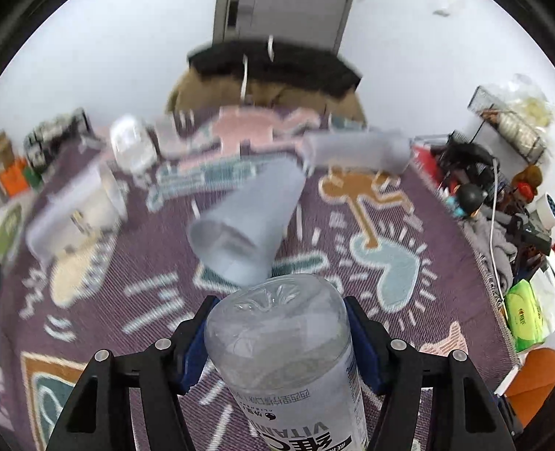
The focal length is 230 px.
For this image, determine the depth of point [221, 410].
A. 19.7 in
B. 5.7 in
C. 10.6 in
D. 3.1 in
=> B
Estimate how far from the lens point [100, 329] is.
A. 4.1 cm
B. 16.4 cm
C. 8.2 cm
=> B
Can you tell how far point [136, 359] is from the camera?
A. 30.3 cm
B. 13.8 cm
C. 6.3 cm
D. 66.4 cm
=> C
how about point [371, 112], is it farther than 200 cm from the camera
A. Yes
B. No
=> B
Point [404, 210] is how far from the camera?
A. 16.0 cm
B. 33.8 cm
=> B
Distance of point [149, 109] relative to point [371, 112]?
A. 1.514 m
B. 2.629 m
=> A
